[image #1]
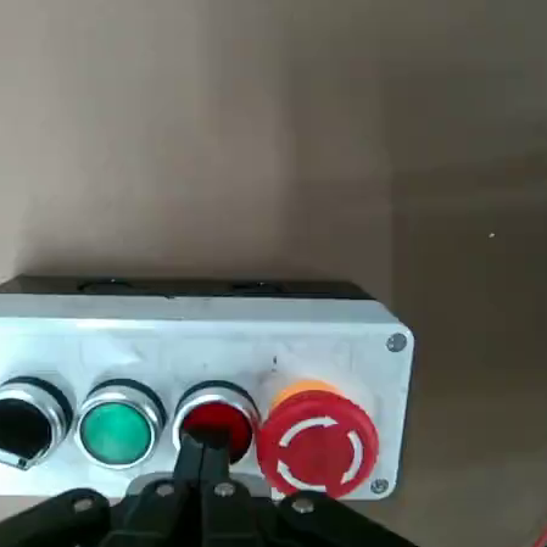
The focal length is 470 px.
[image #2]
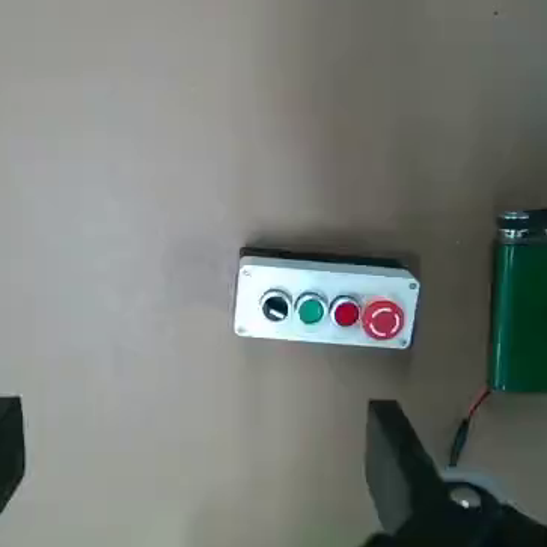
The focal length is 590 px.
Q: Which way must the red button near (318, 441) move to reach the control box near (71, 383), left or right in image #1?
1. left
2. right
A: 1.
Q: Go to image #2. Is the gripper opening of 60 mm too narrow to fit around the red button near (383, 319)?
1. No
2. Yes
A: 1.
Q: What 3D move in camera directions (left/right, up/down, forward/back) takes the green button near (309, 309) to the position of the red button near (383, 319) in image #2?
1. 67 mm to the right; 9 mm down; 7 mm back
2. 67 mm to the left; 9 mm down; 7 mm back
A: 1.
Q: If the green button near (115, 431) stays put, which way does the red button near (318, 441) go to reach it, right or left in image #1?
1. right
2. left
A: 2.
